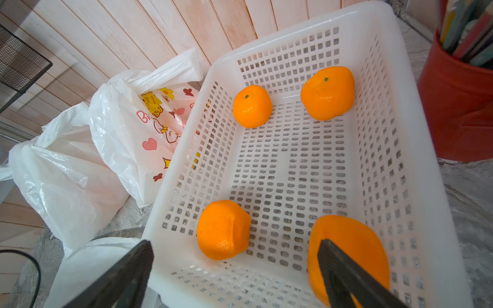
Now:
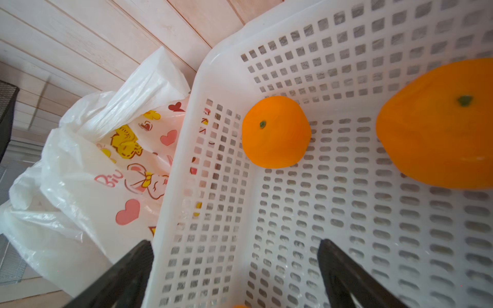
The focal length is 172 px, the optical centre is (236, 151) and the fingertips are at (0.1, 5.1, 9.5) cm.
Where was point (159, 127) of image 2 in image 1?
[173, 103]
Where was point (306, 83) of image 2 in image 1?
[270, 81]
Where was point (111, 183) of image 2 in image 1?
[145, 118]
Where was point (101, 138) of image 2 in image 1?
[141, 93]
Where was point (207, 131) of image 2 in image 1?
[213, 98]
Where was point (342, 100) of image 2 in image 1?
[288, 91]
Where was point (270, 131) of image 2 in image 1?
[250, 100]
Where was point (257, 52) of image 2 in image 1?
[247, 59]
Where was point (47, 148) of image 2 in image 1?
[107, 89]
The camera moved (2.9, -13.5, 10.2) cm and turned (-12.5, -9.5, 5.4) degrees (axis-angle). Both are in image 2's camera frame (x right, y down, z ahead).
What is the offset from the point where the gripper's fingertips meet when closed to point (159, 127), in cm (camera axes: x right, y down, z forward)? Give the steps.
Same point in image 1: (173, 103)
Lens distortion: small
Corrected for the turn = (173, 103) rotated by (12.5, 9.5, -5.4) degrees = (194, 68)
Shift in y = 68 - 127 = -59 px
Pixels from centre = 68 - 151 = -83 px
Depth = (focal length * move down - pixels from centre * move ahead) / shift = (172 * (-13.5) - (-83) * 10.2) / (-59) = (-2322 - (-846.6)) / (-59) = -1475.4 / (-59) = 25.0 cm
Right of the camera ~ -11.1 cm
Down from the camera ~ -3.3 cm
Offset = (right, down, depth) - fingertips = (-11.1, -3.3, 25.0) - (0.1, 5.1, 9.5) = (-11.2, -8.4, 15.5) cm
If I closed now, would that point be between the fingertips? no
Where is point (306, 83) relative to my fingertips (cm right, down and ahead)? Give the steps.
Same point in image 1: (270, 81)
Lens distortion: small, but non-square pixels can throw off triangulation
Depth by eye ~ 17.7 cm
Right of the camera ~ 7.2 cm
Down from the camera ~ -6.6 cm
Offset = (right, down, depth) - fingertips = (7.2, -6.6, 17.7) - (0.1, 5.1, 9.5) = (7.1, -11.7, 8.2) cm
If I closed now, would that point be between the fingertips? no
